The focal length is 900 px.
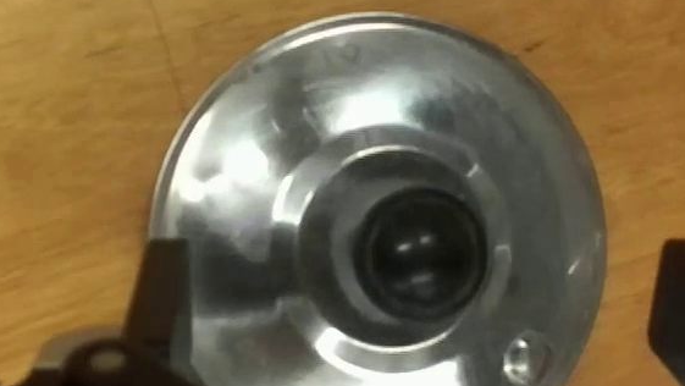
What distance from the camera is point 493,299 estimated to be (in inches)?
7.62

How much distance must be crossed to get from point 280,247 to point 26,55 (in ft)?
0.21

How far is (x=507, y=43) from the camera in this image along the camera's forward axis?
201mm

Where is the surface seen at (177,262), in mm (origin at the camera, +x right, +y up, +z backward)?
(-27, -11, -143)

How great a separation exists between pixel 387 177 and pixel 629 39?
0.218 ft

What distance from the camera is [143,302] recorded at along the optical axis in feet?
0.43

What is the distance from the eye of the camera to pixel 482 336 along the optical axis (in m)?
0.19

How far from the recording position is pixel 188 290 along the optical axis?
0.14 metres

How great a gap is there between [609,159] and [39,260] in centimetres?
12.6

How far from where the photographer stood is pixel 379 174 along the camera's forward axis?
0.19m

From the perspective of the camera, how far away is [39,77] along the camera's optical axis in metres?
0.18

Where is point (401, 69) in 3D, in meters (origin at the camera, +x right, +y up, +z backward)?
(0.012, 0.026, -0.186)

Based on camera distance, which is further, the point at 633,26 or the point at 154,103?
the point at 633,26

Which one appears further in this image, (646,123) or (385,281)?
(646,123)

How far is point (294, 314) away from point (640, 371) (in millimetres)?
80

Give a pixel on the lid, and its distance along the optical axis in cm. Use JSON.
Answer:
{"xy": [390, 220], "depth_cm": 18.6}

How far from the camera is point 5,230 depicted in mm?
178
